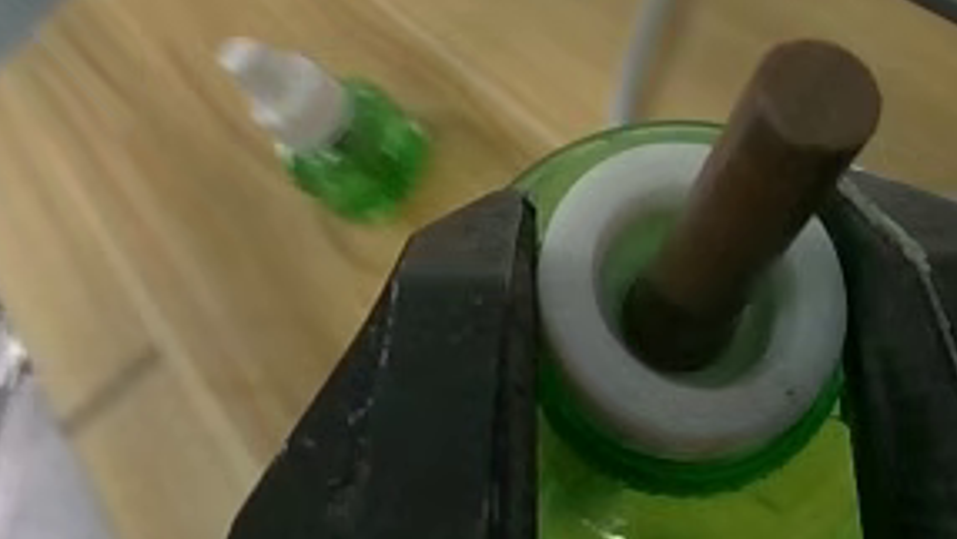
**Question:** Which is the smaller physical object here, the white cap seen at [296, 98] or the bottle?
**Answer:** The white cap.

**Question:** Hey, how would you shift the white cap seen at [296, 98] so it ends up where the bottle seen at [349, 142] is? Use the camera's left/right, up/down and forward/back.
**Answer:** Right 1.5 centimeters, down 1.5 centimeters, forward 1.5 centimeters.

